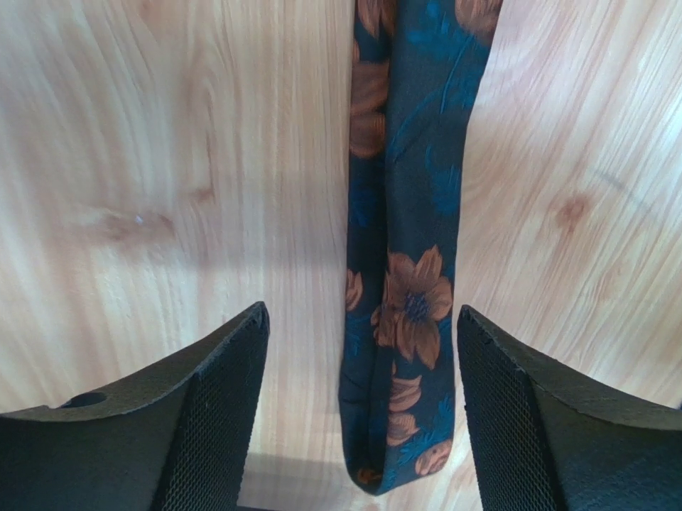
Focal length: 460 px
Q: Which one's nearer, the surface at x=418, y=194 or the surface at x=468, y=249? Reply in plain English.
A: The surface at x=418, y=194 is the nearer one.
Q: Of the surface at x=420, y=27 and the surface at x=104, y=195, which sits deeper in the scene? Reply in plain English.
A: The farther one is the surface at x=104, y=195.
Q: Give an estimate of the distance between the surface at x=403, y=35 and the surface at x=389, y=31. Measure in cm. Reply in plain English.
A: They're about 0.6 cm apart.
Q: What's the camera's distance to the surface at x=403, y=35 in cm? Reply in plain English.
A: Depth: 13.7 cm.
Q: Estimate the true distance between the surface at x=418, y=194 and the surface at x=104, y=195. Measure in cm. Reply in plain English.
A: Somewhere around 11.1 cm.
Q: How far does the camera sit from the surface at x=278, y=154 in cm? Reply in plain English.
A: 16.2 cm, roughly.
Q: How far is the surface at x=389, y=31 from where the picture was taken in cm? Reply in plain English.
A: 14.1 cm from the camera.
